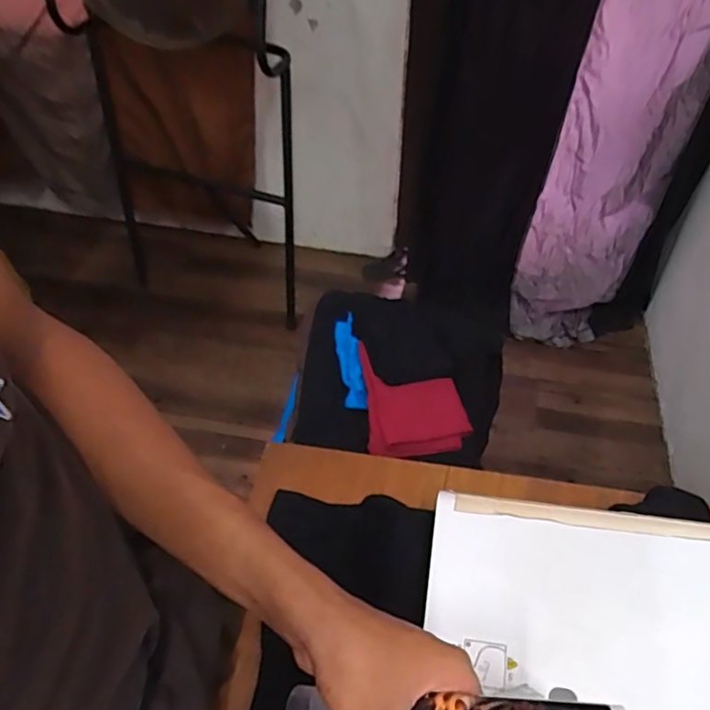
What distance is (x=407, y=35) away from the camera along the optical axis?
1751mm

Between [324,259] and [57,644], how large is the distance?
6.724ft

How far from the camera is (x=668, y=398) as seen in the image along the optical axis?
6.971ft

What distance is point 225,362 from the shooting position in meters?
2.00

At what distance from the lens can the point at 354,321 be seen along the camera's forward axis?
1.25 metres

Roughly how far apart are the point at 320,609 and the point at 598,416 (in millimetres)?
1734

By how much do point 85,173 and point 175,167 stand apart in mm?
368

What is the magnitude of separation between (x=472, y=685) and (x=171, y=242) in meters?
2.17

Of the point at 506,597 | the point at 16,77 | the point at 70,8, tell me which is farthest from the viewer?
the point at 16,77

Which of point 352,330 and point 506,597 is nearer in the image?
point 506,597

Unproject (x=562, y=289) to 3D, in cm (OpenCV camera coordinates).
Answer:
(73.7, -22.7, 211.7)

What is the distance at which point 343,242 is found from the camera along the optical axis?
228.1cm

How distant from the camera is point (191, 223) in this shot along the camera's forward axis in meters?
2.21

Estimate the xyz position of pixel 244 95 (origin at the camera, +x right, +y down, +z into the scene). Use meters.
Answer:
(-0.293, -0.695, 1.746)

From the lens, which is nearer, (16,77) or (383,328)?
(383,328)

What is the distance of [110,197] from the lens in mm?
2131

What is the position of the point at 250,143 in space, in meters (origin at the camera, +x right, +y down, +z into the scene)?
(-0.295, -0.606, 1.853)

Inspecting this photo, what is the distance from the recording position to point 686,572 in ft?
1.73

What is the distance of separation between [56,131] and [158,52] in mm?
565

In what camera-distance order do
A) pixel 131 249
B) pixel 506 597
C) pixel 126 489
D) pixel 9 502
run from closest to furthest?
pixel 9 502 < pixel 126 489 < pixel 506 597 < pixel 131 249

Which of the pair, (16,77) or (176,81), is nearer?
(176,81)

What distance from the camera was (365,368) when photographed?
44.98 inches

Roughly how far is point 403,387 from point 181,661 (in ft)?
2.31
